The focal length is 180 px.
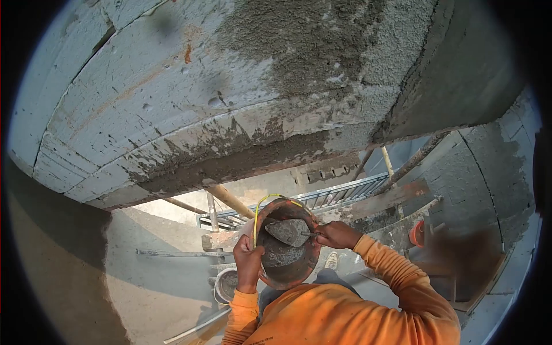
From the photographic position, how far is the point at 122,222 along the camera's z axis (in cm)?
67.4

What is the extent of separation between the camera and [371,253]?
0.391 meters

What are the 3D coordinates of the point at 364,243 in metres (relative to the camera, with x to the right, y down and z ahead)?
(0.240, 0.194, 0.425)

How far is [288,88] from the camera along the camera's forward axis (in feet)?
0.800

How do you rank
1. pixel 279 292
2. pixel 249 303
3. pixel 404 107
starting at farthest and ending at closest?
pixel 279 292 > pixel 249 303 > pixel 404 107

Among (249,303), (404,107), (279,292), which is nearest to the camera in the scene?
(404,107)

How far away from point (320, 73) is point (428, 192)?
2147 mm

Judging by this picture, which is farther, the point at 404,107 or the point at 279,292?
the point at 279,292

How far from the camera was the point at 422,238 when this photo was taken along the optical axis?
3.783 ft

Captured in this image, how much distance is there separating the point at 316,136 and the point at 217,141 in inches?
8.55

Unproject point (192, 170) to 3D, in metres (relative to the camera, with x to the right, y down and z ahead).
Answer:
(-0.212, -0.007, 0.401)

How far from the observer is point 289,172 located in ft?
25.174

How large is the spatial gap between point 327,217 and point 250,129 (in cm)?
146.3

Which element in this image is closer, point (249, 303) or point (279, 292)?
point (249, 303)

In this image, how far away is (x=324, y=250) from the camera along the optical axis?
1.367m

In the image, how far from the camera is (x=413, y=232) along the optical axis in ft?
3.949

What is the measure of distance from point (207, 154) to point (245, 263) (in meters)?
0.269

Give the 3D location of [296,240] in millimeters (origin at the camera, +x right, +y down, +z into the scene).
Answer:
(62, 225, 561)

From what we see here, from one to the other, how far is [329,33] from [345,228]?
0.477 metres

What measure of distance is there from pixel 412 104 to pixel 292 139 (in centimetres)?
29.9

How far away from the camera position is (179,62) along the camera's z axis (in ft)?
0.516

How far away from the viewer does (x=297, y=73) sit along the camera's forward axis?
22.0 centimetres
